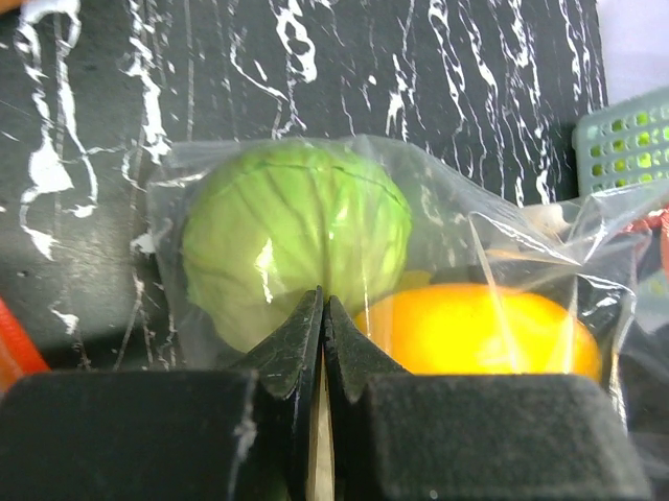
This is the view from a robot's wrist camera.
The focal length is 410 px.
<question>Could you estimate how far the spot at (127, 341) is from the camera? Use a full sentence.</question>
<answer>The estimated depth of the spot at (127, 341) from the camera is 18.2 cm.</answer>
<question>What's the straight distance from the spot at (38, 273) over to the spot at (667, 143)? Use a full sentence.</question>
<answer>The distance from the spot at (38, 273) to the spot at (667, 143) is 52.1 cm.</answer>
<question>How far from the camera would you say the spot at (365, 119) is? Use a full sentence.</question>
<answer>The range from the camera to the spot at (365, 119) is 28.1 cm.</answer>
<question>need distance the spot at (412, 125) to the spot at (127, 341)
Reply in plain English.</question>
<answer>Straight-line distance, the spot at (412, 125) to the spot at (127, 341): 24.4 cm.</answer>
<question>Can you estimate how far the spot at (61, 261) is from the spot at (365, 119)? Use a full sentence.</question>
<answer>The actual distance between the spot at (365, 119) and the spot at (61, 261) is close to 20.1 cm.</answer>
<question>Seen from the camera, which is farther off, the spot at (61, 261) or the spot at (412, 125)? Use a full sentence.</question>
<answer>Of the pair the spot at (61, 261) and the spot at (412, 125), the one farther out is the spot at (412, 125).</answer>
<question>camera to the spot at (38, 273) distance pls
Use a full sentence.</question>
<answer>The spot at (38, 273) lies at roughly 16.4 cm from the camera.</answer>
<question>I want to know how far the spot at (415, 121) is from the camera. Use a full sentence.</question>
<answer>Judging by eye, the spot at (415, 121) is 31.3 cm from the camera.</answer>
